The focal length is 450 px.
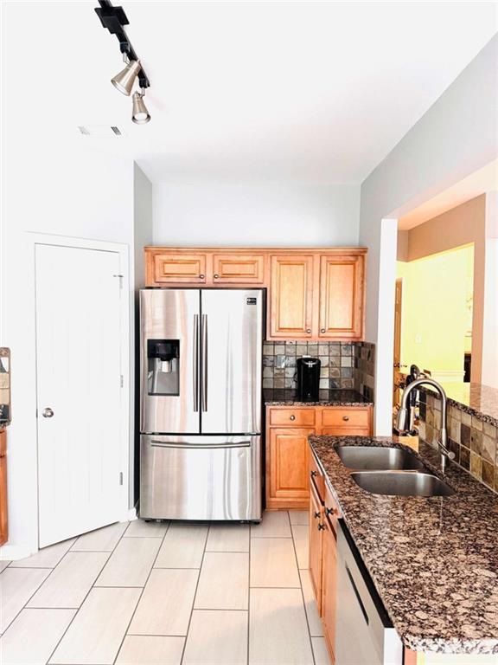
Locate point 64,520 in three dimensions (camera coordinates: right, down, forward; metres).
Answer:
(-1.31, 1.33, 3.19)

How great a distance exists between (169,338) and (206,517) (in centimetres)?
138

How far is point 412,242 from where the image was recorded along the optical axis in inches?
240

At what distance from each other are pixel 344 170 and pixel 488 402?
7.47 feet

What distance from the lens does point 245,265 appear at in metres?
3.82

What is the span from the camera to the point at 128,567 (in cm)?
286

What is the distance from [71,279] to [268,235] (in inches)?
71.2

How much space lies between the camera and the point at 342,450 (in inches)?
95.0

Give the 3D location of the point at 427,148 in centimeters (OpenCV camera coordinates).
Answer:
(100, -103, 251)

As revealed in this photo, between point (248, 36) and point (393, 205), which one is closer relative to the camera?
point (248, 36)

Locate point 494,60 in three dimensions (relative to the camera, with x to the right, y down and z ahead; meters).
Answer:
(0.98, -1.09, 1.80)

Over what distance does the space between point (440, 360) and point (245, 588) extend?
15.5ft

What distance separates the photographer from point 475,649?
1.01m

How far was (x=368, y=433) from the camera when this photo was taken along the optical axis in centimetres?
365

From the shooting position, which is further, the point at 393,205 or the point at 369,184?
the point at 369,184

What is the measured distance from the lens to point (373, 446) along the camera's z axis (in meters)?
2.42

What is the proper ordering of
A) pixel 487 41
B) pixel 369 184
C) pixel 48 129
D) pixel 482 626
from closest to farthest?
1. pixel 482 626
2. pixel 487 41
3. pixel 48 129
4. pixel 369 184

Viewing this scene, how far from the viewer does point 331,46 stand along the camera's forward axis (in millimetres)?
1929

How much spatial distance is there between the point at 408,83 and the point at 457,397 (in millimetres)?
1587

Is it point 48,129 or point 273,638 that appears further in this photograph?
point 48,129

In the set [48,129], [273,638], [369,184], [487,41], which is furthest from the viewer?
[369,184]

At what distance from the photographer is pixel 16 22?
181 cm

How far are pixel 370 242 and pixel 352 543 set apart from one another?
271cm
